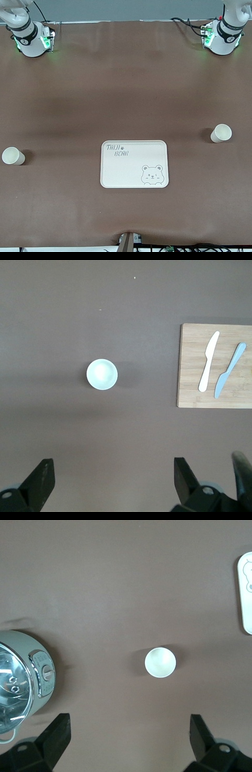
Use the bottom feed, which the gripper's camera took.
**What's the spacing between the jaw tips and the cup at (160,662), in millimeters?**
362 mm

